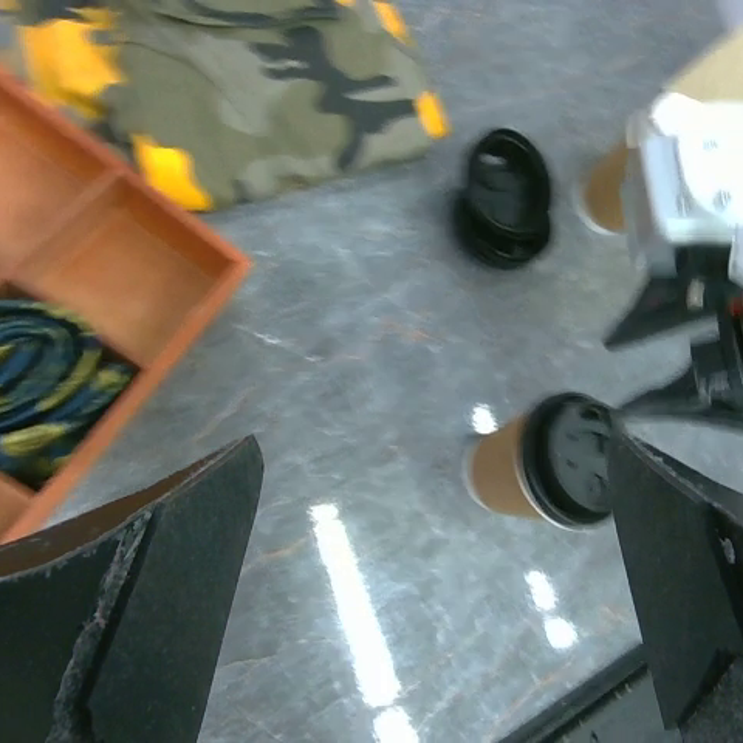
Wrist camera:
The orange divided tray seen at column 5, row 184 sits thirty-five centimetres from the gripper's fingertips.
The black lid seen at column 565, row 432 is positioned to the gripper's right.
